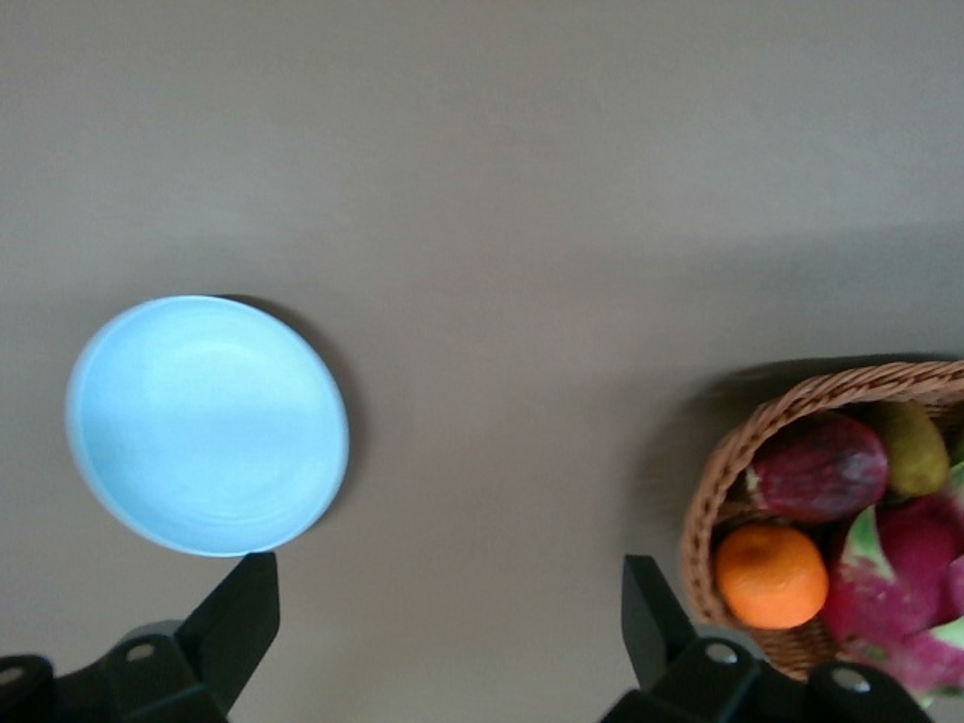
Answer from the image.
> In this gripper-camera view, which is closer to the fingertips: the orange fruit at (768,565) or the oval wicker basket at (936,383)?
orange fruit
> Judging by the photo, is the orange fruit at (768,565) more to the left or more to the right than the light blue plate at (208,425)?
right
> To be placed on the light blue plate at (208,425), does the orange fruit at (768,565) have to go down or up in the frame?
up
